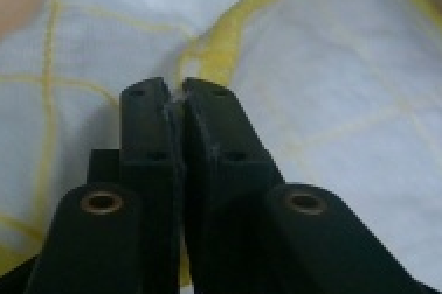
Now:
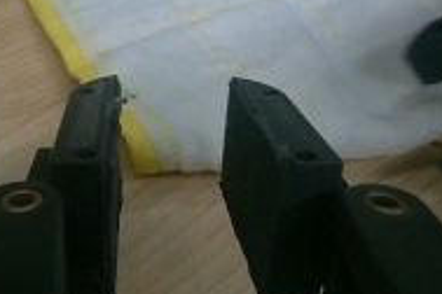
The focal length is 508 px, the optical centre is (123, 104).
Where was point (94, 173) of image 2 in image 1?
on the gripper
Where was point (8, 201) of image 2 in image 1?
on the gripper
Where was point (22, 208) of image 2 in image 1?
on the gripper
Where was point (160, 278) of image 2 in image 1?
out of view
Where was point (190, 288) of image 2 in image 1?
out of view
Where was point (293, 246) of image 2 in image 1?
on the gripper
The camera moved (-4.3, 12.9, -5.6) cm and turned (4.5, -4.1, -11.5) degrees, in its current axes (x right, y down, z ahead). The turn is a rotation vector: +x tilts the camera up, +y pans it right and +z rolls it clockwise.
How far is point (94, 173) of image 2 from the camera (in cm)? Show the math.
In image 1: it moves with the camera, so can't triangulate
Estimated depth ≈ 7.8 cm
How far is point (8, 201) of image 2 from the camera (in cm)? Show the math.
In image 1: it moves with the camera, so can't triangulate
Estimated depth ≈ 7.3 cm
